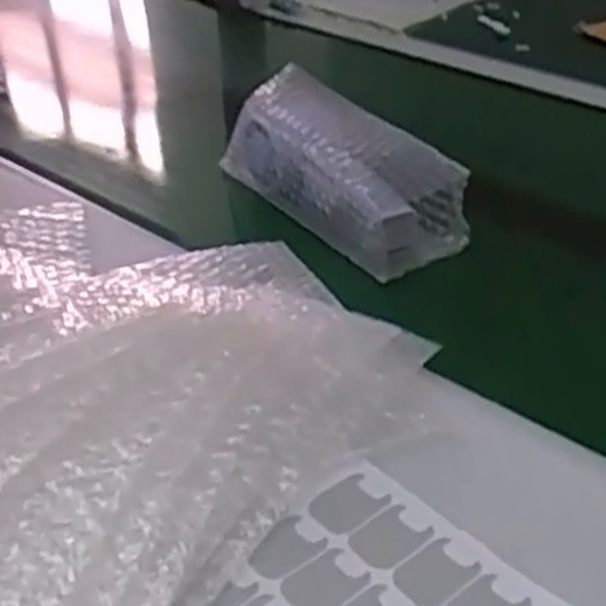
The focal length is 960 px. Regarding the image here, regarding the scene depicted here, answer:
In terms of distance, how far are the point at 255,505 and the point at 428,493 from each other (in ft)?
0.27

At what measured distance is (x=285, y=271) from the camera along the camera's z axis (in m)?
0.59

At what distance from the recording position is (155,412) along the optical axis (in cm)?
40.9

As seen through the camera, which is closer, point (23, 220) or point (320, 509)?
point (320, 509)

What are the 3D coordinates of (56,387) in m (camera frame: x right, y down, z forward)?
(-0.104, 0.036, 0.411)

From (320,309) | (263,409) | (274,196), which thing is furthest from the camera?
(274,196)

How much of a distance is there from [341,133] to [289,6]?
0.46m

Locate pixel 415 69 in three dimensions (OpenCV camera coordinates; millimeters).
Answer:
(122, -254, 1035)

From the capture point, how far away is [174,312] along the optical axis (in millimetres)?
452

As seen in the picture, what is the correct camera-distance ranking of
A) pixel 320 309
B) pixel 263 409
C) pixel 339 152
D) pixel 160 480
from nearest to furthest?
1. pixel 160 480
2. pixel 263 409
3. pixel 320 309
4. pixel 339 152

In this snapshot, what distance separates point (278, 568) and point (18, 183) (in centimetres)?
45.7

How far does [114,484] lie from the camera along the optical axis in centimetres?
38.5

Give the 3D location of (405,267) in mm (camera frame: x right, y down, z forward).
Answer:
(65, -23, 606)

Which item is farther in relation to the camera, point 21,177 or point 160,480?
point 21,177

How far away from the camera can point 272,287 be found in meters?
0.56

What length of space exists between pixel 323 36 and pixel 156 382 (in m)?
0.72

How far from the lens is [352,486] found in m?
0.43

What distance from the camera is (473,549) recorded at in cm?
39.7

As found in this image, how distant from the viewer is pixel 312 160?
62.3 centimetres

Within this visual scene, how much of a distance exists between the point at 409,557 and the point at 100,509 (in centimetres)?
12.7

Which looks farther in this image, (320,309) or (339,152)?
(339,152)

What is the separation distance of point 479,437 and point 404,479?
0.05 meters

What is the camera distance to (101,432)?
0.40 metres
